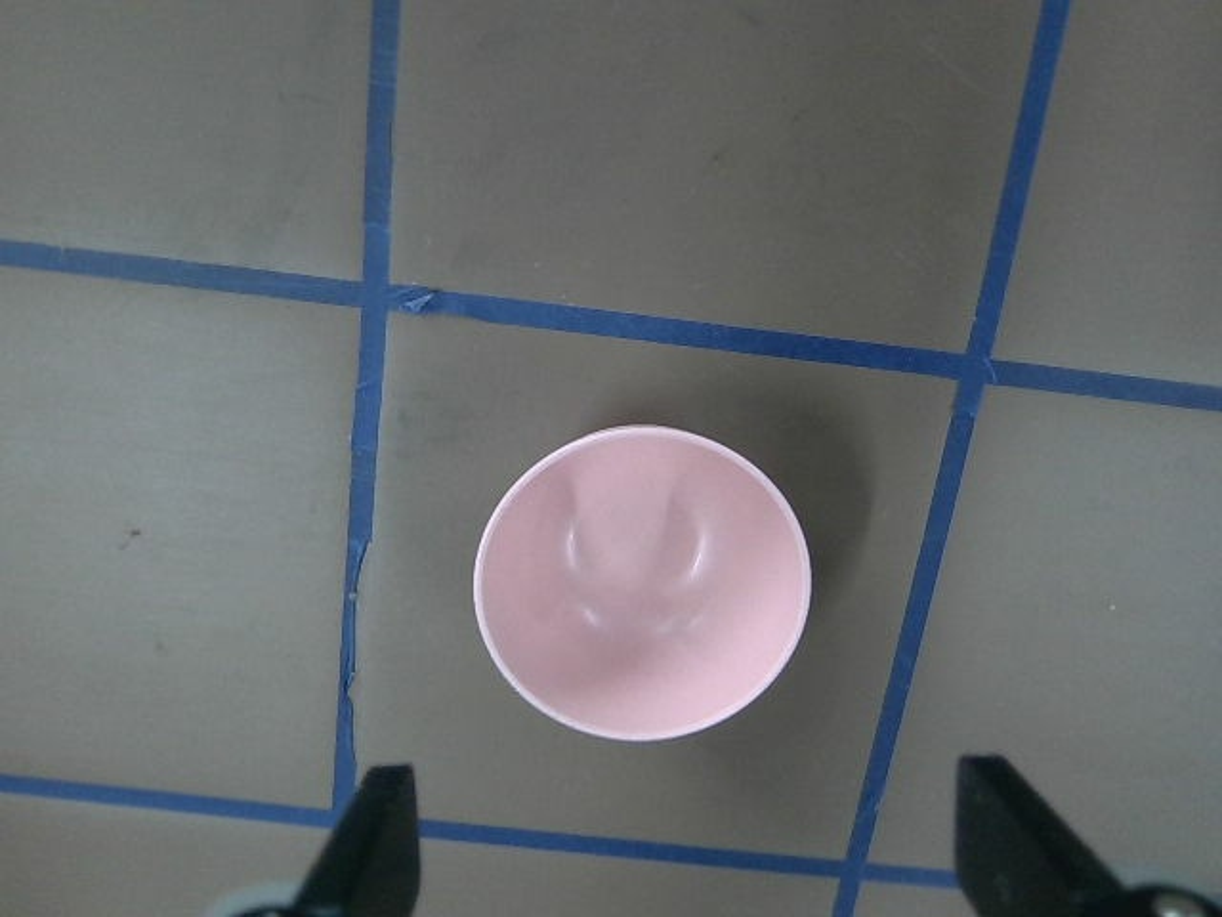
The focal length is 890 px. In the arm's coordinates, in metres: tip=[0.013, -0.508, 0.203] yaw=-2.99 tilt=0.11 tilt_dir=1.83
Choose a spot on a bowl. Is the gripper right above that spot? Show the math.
Bowl: pixel (642, 562)
Spot straight below the gripper: (641, 499)
Error right in the image ~ 0.001 m
Error up in the image ~ -0.028 m
Image right, in the arm's axes = (cos(yaw), sin(yaw)) = (cos(-2.99), sin(-2.99)) = (-0.989, -0.151)
Image up, in the arm's axes = (-sin(yaw), cos(yaw)) = (0.151, -0.989)
Move = error right * image right + error up * image up = 0.001 * (-0.989, -0.151) + (-0.028) * (0.151, -0.989) = (-0.005, 0.028) m
Goal = tip + move = (0.013, -0.508) + (-0.005, 0.028) = (0.008, -0.480) m
Length of the move = sqrt((-0.005)**2 + 0.028**2) = 0.028 m
Lined up (within 0.02 m)? 0.028 >= 0.02, so no
